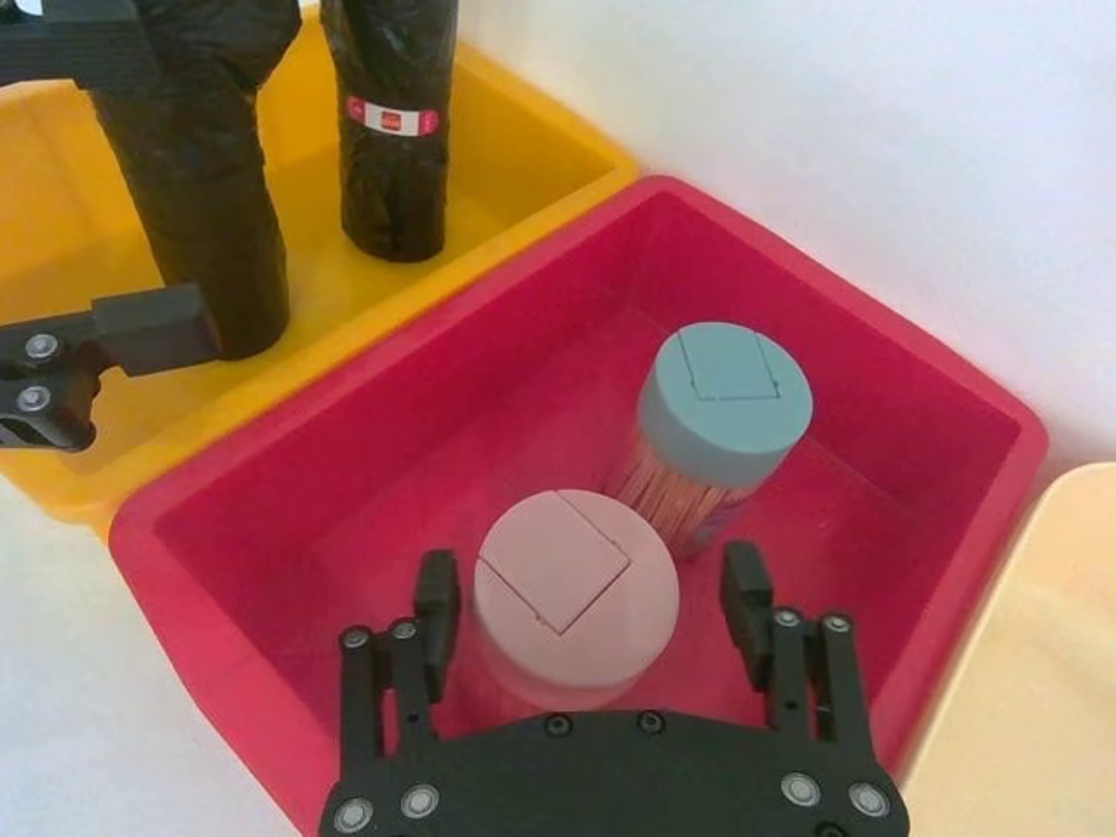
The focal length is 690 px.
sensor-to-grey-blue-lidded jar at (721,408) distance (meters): 0.20
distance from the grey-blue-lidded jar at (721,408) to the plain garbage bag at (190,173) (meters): 0.17
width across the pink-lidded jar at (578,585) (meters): 0.05
